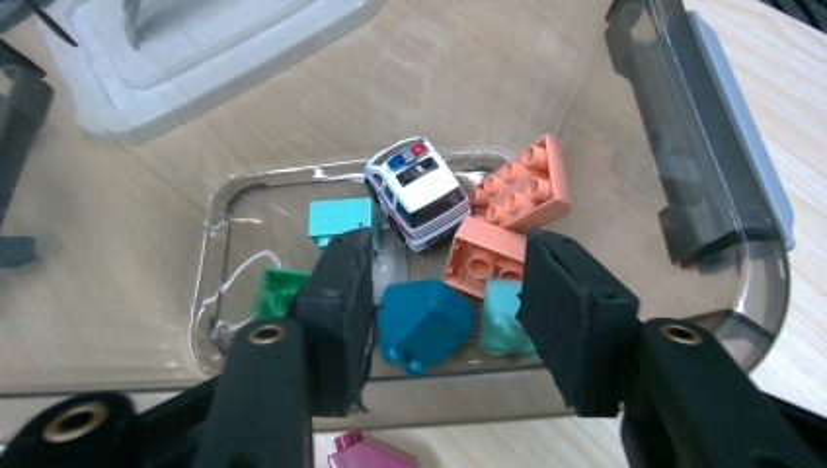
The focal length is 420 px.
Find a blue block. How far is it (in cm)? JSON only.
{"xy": [426, 312], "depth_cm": 18.3}
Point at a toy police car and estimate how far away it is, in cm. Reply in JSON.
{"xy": [418, 192], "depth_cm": 20.5}
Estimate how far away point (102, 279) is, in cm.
24.9
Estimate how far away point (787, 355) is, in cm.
20.5
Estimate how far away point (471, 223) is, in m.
0.207
